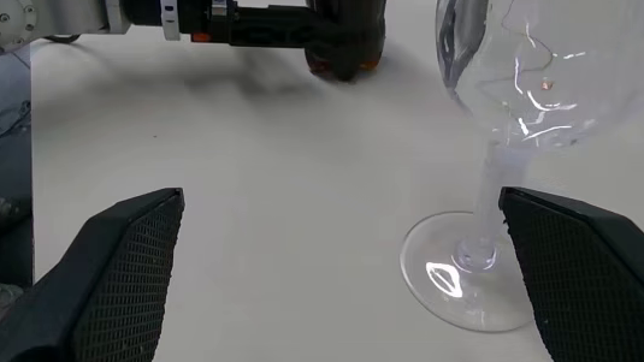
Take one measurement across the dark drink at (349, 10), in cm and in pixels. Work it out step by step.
Actual span ≈ 5.1 cm
Endpoints: (315, 10), (384, 10)
Span in the image = 384 - 315 = 69 px
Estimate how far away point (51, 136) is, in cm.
33.7
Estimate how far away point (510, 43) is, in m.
0.141
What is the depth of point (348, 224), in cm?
26.4
